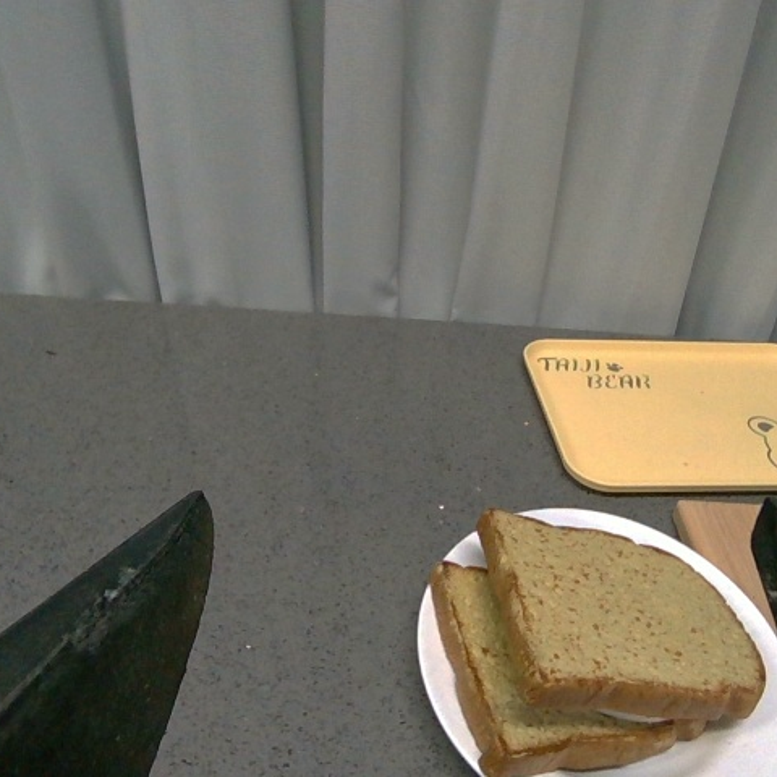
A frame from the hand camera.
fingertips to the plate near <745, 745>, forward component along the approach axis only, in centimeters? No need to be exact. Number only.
11

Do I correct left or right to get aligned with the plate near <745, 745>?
right

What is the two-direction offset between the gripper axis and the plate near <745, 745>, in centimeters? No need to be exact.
15 right, then 24 down

